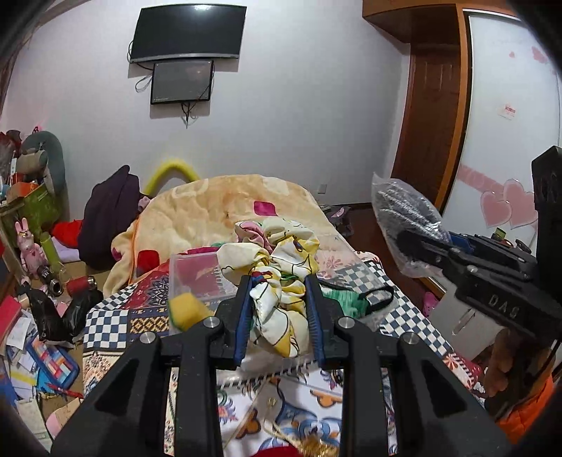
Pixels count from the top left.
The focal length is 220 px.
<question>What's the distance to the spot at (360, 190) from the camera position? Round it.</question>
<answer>7 ft</answer>
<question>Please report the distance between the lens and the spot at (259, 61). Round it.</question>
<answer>4 ft</answer>
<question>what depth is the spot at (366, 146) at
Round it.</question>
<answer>6 ft</answer>
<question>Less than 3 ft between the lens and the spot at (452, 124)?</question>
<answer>no</answer>
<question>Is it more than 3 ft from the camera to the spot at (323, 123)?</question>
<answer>yes</answer>
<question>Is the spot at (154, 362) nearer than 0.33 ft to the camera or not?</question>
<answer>yes</answer>
